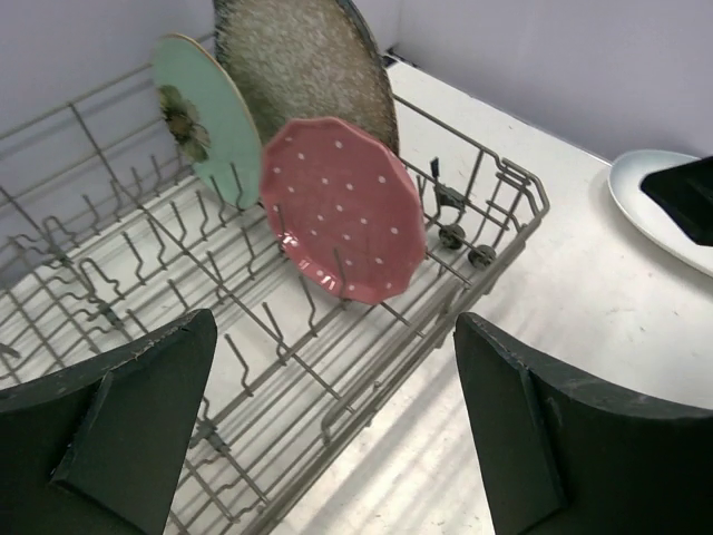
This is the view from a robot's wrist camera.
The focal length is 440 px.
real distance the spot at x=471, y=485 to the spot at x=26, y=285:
21.3 inches
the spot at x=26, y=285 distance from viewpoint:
20.2 inches
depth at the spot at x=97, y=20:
17.7 inches
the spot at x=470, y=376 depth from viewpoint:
5.1 inches
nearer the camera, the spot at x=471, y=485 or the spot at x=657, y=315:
the spot at x=471, y=485
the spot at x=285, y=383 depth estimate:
18.2 inches
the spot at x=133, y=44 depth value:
19.2 inches
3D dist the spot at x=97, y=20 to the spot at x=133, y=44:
1.7 inches
